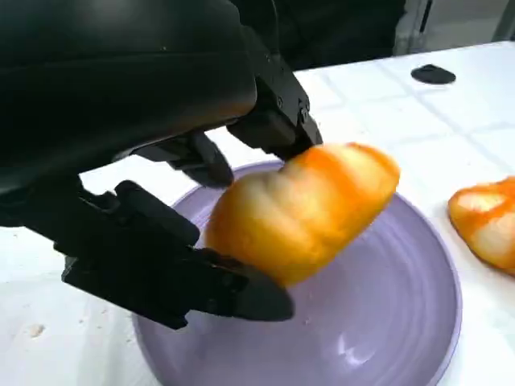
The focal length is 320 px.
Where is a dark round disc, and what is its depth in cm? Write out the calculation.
Location: (434, 74)
Edges: (410, 74), (454, 74)
Size in the image = 454 − 410 = 44 px
Actual size ≈ 5.8 cm
Distance = focal length × actual size ÷ size in the image = 320 × 5.8 ÷ 44 = 42.2 cm
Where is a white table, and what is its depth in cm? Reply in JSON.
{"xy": [378, 112], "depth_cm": 37.5}
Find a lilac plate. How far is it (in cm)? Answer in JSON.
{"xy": [402, 322], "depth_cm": 18.1}
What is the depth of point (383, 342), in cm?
17.5
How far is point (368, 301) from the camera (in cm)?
19.5
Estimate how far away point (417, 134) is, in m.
0.337
